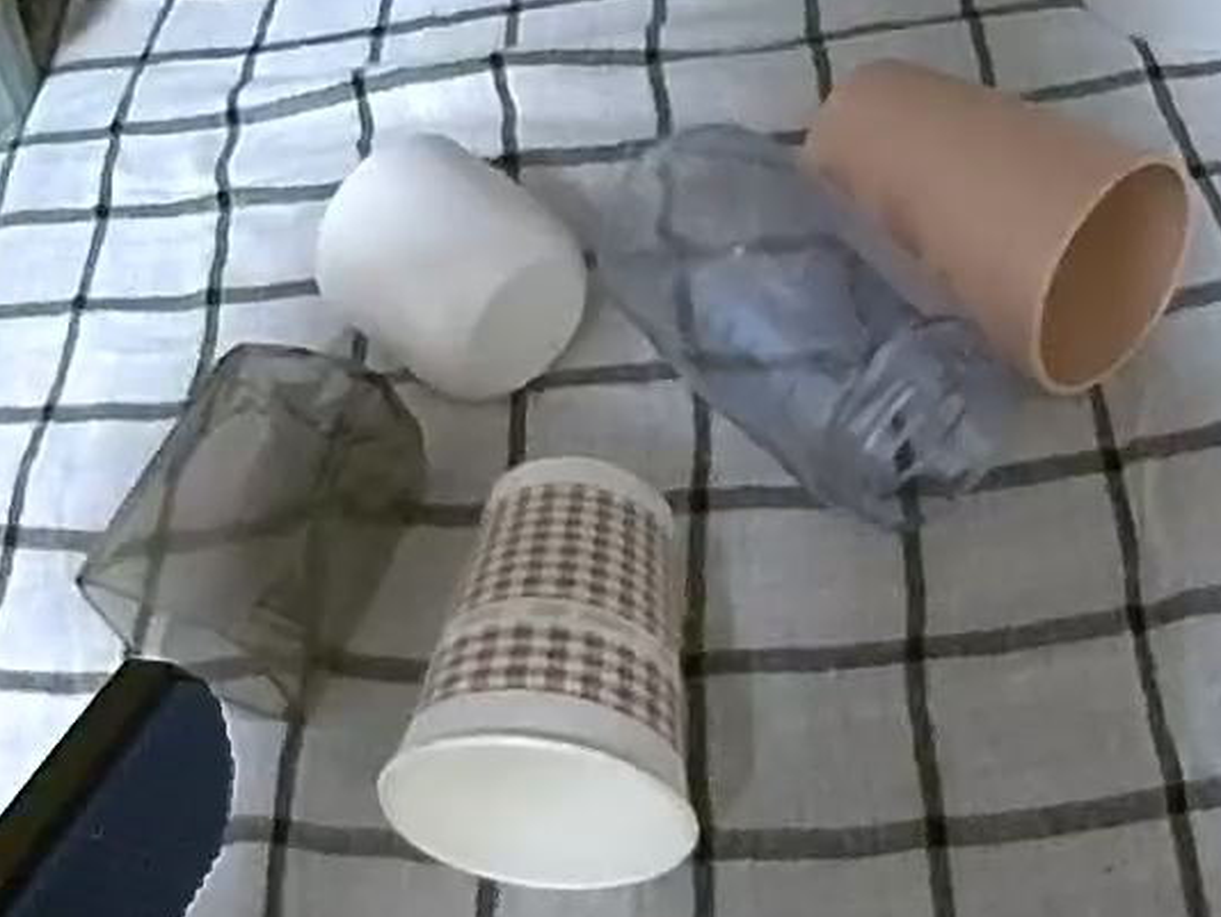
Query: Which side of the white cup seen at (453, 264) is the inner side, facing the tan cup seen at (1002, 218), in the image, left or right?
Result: right
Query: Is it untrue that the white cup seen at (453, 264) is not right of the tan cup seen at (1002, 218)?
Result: no
